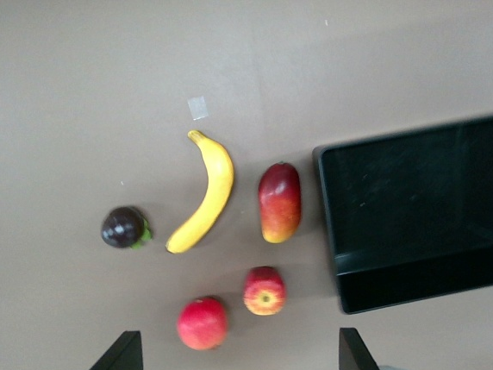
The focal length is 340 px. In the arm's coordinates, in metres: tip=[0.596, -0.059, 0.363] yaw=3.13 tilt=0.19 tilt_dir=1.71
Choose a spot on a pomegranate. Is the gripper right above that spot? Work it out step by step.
Pomegranate: at (202, 322)
Going straight down, the gripper lands at: (249, 185)
Error right in the image ≈ -0.078 m
Error up in the image ≈ -0.198 m
Image right, in the arm's axes = (cos(yaw), sin(yaw)) = (cos(3.13), sin(3.13)) = (-1.000, 0.012)
Image up, in the arm's axes = (-sin(yaw), cos(yaw)) = (-0.012, -1.000)
Move = error right · image right + error up · image up = -0.078 · (-1.000, 0.012) + (-0.198) · (-0.012, -1.000) = (0.080, 0.197) m
New position = tip + move = (0.596, -0.059) + (0.080, 0.197) = (0.676, 0.138) m
Length of the move = √(0.080² + 0.197²) = 0.213 m
Lined up (within 0.02 m)? 0.213 ≥ 0.02, so no
